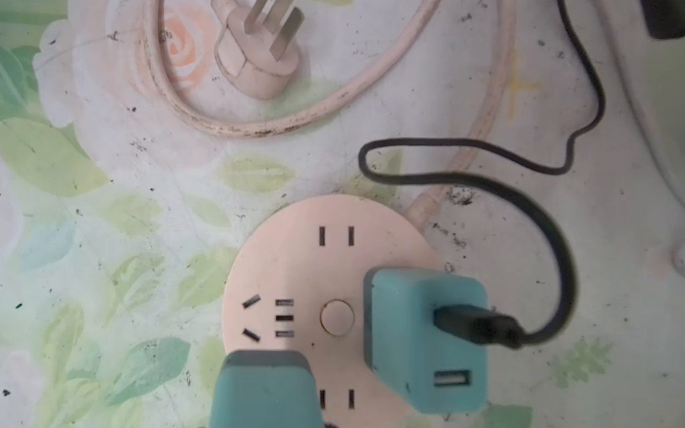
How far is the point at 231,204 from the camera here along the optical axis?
179mm

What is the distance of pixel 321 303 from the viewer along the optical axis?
6.29 inches

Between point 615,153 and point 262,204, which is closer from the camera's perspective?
point 262,204

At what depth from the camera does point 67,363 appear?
156 millimetres

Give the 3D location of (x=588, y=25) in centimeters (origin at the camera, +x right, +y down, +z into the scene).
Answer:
(12.2, -9.1, 22.9)

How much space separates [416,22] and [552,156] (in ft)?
0.316

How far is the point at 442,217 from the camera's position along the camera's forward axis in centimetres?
20.6

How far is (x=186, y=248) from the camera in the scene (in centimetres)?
17.3

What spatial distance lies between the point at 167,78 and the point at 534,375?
23.4cm

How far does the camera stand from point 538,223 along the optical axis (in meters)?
0.218

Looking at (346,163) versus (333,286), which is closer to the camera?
(333,286)

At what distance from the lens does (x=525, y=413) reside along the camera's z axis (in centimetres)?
21.2

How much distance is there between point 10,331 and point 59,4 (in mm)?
154

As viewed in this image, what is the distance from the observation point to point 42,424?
0.498 ft

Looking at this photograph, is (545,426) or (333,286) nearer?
(333,286)

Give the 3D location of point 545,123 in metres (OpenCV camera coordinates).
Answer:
(0.100, -0.043, 0.221)

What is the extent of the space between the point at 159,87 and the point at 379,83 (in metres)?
0.110

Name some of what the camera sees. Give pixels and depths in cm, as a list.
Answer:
- teal charger (263, 402): 8.4 cm
